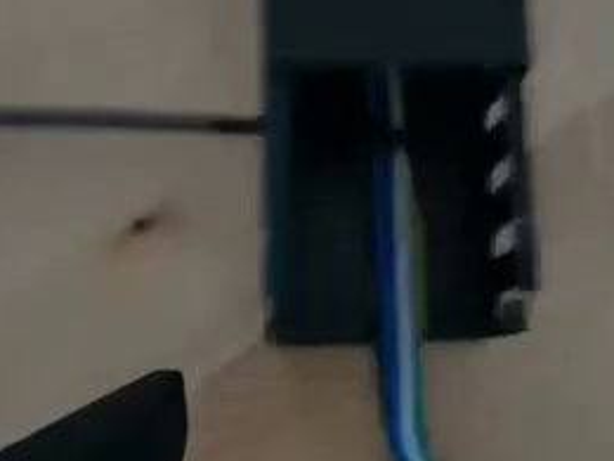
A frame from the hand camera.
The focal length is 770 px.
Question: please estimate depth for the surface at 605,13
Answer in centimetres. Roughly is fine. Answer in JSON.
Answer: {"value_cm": 20}

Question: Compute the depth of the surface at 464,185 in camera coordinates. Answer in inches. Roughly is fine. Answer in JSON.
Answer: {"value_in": 7}

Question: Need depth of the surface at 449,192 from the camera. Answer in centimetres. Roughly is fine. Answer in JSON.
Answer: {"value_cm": 19}

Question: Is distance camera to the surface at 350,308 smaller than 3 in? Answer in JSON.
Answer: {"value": false}

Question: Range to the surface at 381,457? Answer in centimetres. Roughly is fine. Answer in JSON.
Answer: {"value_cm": 18}

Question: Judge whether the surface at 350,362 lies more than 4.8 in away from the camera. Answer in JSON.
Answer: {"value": true}

